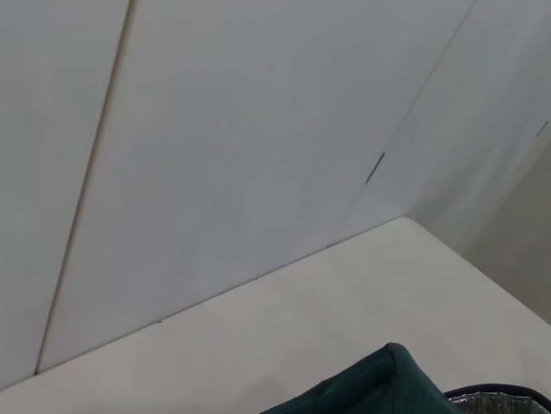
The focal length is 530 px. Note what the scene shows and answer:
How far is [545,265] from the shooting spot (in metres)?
1.667

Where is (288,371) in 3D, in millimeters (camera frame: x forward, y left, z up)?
(492, -12, -153)

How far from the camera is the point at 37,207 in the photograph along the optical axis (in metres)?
0.288

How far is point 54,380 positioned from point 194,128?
0.217 meters

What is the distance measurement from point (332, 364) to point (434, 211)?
0.551m

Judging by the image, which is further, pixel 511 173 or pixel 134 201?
pixel 511 173

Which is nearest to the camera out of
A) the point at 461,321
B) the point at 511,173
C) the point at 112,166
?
the point at 112,166

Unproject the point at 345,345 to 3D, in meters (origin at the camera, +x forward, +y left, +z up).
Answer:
(0.554, -0.073, -0.144)

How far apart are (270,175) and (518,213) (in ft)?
4.729

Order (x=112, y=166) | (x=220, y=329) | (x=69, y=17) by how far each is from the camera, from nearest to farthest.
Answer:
1. (x=69, y=17)
2. (x=112, y=166)
3. (x=220, y=329)

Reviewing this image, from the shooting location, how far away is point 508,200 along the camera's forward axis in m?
1.675

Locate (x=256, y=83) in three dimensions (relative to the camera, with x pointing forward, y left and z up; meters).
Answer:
(0.354, 0.012, 0.082)

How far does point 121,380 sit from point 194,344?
7.6 centimetres

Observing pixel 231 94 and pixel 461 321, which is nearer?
pixel 231 94

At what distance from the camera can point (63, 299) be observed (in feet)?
1.170

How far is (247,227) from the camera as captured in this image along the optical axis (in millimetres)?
483

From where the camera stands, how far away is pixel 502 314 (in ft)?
2.402

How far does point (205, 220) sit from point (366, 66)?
0.184 m

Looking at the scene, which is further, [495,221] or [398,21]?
[495,221]

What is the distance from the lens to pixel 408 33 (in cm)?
45.7

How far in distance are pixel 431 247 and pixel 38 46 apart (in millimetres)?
680

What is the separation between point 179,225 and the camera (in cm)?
39.8

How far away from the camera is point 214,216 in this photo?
0.427 meters
